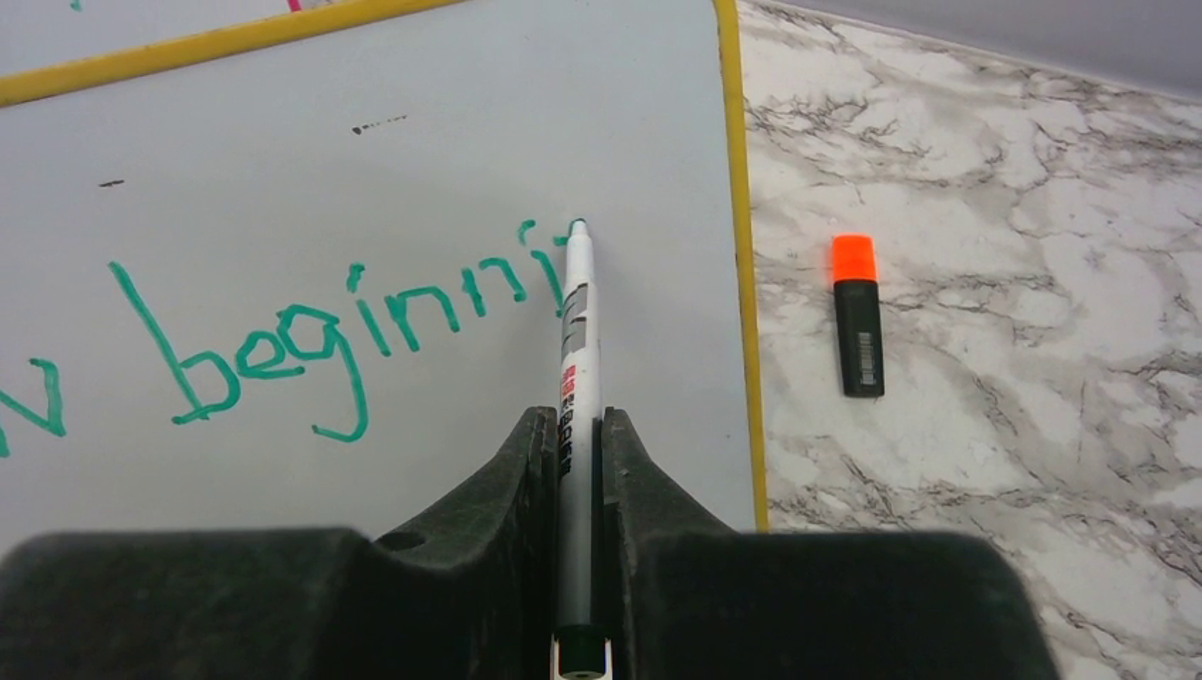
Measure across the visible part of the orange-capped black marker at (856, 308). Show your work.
Real size ≈ 10.5 cm
Opposite edges: (851, 236), (864, 397)
Size in pixels = √((864 − 851)² + (397 − 236)²) = 162 px
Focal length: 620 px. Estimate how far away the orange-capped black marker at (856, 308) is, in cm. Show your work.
Distance from the camera = focal length × real size ÷ size in pixels = 620 × 10.5 ÷ 162 = 40.2 cm
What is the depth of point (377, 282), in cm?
18.7
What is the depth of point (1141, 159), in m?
0.45
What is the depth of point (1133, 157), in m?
0.45
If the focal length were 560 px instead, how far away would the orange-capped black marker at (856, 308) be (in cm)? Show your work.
Distance from the camera = focal length × real size ÷ size in pixels = 560 × 10.5 ÷ 162 = 36.3 cm
